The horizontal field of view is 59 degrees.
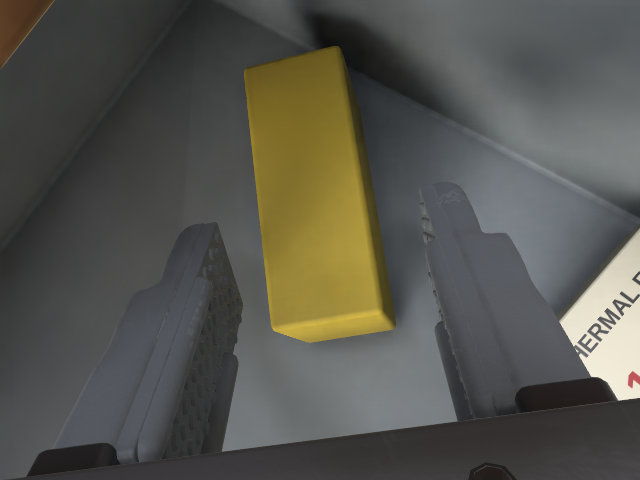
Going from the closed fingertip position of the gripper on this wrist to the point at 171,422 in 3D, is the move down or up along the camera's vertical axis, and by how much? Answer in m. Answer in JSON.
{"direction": "down", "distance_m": 0.027}

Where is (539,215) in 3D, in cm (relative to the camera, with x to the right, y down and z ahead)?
(7.8, -0.9, 20.2)

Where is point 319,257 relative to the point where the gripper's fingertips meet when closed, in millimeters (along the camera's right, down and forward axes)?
(-2, 3, 15)

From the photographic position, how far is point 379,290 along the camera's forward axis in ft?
0.535

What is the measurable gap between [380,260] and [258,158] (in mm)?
51

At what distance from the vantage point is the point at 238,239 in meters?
0.225

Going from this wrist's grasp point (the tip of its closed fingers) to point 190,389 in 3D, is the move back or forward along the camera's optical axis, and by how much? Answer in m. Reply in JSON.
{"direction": "back", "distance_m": 0.042}

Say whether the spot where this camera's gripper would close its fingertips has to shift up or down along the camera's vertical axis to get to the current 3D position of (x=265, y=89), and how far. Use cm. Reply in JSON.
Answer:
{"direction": "up", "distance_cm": 5.2}

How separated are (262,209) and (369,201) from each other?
3.5 centimetres

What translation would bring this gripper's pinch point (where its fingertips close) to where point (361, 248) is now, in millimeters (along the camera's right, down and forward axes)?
(11, 0, 13)

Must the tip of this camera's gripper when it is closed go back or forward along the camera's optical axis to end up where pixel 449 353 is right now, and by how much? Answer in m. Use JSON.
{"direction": "back", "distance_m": 0.032}

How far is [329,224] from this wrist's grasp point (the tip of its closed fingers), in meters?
0.018

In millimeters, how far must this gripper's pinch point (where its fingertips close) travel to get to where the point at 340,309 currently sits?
20

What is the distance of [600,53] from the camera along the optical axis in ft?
0.440

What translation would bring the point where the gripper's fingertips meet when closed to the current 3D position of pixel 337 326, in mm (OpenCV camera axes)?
(4, 24, 19)

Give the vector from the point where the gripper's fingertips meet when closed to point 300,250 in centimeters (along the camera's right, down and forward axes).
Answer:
(-0.7, 0.1, 1.7)

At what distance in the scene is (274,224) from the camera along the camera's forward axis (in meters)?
0.174

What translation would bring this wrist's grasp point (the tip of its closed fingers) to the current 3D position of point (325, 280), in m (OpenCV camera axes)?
(0.000, 0.009, 0.013)

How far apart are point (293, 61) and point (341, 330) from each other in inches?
3.53

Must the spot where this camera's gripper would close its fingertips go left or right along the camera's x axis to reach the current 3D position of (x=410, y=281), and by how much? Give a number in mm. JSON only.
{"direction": "right", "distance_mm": 31}
